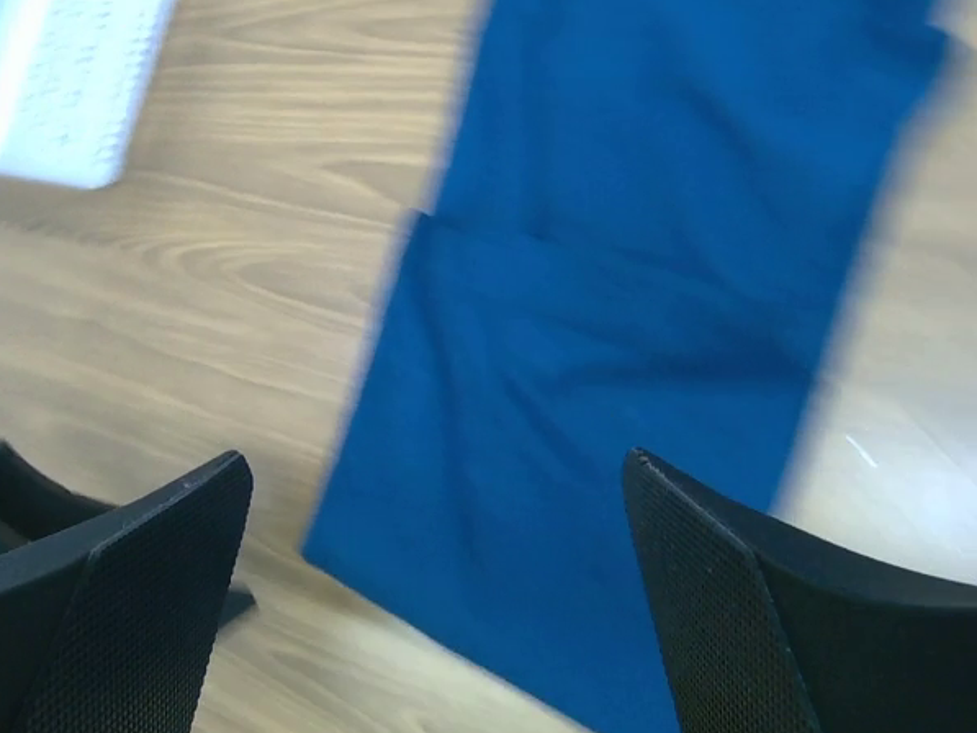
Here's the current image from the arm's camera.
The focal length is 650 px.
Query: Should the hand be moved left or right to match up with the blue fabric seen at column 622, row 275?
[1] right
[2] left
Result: 1
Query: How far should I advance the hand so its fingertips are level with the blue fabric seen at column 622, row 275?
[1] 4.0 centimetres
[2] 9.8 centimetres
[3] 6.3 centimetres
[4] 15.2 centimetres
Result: 4
